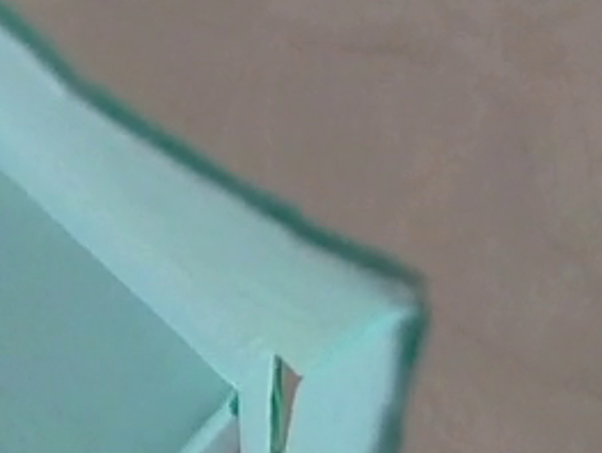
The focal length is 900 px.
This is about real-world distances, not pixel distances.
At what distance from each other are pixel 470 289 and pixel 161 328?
8.1 centimetres

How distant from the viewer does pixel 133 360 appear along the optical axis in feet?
0.717

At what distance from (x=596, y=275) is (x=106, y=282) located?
128 millimetres

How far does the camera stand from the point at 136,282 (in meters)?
0.218

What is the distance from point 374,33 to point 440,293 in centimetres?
7.4

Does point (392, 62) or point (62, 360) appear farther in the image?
point (392, 62)

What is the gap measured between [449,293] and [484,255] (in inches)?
0.56

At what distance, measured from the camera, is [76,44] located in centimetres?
24.2

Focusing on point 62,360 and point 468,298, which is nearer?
point 62,360

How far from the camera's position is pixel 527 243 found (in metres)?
0.243

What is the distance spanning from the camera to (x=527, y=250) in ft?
0.797

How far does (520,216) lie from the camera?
24.5 centimetres

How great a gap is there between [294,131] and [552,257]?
3.02 inches

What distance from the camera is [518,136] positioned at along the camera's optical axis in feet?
0.817

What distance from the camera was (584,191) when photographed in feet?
0.812

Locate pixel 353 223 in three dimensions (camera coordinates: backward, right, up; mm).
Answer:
(-240, 14, 1)

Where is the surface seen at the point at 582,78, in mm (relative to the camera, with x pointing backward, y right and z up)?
(-254, 78, 41)

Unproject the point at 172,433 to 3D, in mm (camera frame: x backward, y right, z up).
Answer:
(-216, -31, -50)

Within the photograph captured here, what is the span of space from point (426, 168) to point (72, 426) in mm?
114

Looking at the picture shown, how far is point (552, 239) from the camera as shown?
244 millimetres
